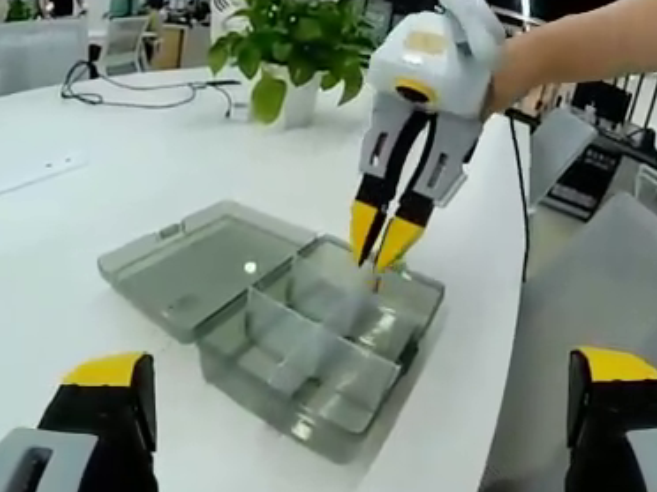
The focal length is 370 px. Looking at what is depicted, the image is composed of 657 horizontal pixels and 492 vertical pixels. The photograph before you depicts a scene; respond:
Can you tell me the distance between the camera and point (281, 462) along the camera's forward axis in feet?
0.63

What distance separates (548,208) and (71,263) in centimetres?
305.1

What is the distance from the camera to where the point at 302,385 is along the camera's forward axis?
0.24 metres

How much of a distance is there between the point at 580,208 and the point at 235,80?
273.3 cm

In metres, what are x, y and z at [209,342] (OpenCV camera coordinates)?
(-0.070, 0.058, 0.205)

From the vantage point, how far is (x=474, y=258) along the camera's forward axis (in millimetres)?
422

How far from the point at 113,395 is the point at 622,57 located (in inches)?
13.77

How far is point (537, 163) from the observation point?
1.11m

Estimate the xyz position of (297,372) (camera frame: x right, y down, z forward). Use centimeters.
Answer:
(-2.1, 8.5, 23.9)

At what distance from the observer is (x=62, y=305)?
24.4 centimetres

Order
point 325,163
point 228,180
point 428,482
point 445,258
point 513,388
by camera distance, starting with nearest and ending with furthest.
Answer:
point 428,482, point 513,388, point 445,258, point 228,180, point 325,163

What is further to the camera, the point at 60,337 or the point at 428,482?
the point at 60,337

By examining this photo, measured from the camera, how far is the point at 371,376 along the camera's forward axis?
21.8 centimetres

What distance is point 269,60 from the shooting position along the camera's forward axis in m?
0.63

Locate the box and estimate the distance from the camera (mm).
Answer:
(299, 364), 239 mm

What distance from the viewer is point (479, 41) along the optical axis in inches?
6.73

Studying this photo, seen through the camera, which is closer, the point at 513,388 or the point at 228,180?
the point at 513,388

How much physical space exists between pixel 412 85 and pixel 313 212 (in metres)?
0.27
